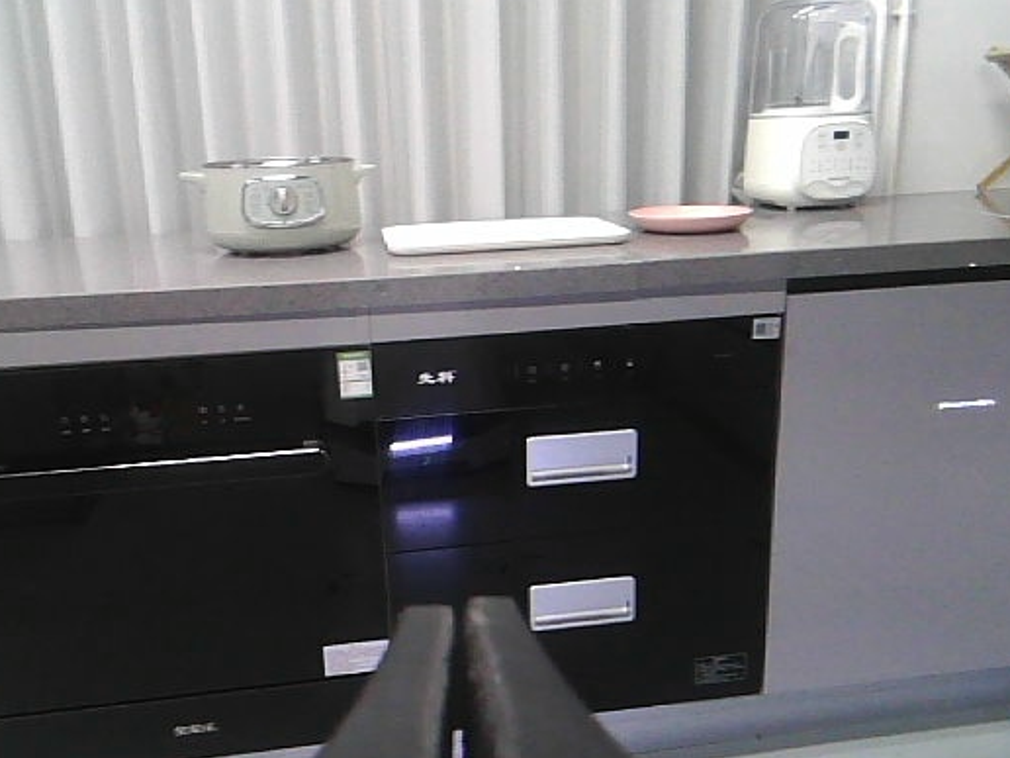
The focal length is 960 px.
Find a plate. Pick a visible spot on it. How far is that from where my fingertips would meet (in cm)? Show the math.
Where the fingertips would meet: pixel (455, 662), depth ≈ 12.0 cm
Plate: pixel (689, 218), depth ≈ 151.4 cm
Ahead = object depth − fingertip depth = 151.4 − 12.0 = 139.4 cm
Right of the fingertips ≈ 37.1 cm
Down from the fingertips ≈ -34.9 cm
Total distance = √(ahead² + right² + down²) = √(139.4² + 37.1² + (-34.9)²) = 148.4 cm
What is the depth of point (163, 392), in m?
1.26
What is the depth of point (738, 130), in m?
1.92
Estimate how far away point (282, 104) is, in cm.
176.0
